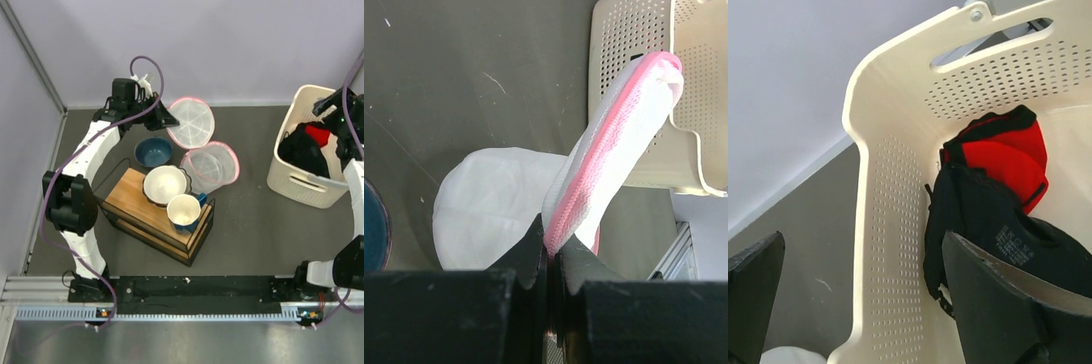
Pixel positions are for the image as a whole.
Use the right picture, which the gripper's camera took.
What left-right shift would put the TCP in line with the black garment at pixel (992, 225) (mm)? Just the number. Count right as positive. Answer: +140
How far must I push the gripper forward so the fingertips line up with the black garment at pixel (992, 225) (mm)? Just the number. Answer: 122
